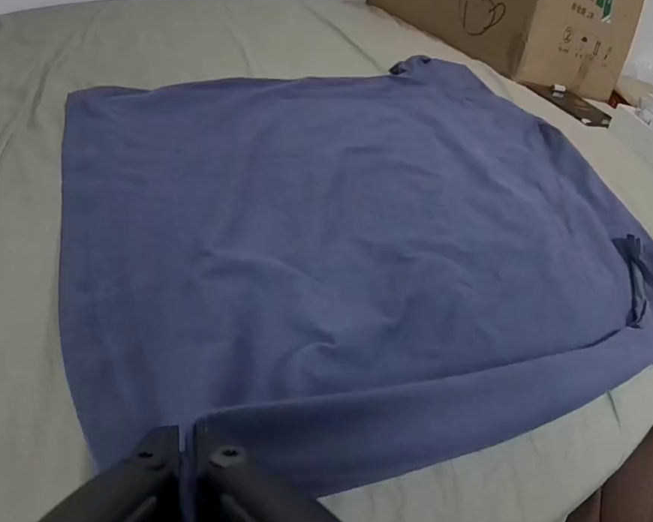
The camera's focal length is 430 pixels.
Input: How much farther into the scene does point <507, 34> lie than point <265, 51>?
Options: 21.3 centimetres | 13.9 centimetres
Output: 21.3 centimetres
Input: how far is point <22, 155> from point <265, 51> in real life
Options: 82.3 centimetres | 41.9 centimetres
Output: 41.9 centimetres
Input: How far does the camera sit from point <281, 82>?
Options: 48.1 centimetres | 80.4 centimetres | 28.7 centimetres
Output: 48.1 centimetres
Input: Work out how far point <491, 75> is from the camera's viewpoint.
Options: 82.0 centimetres | 17.4 centimetres | 37.8 centimetres | 8.0 centimetres
Output: 82.0 centimetres
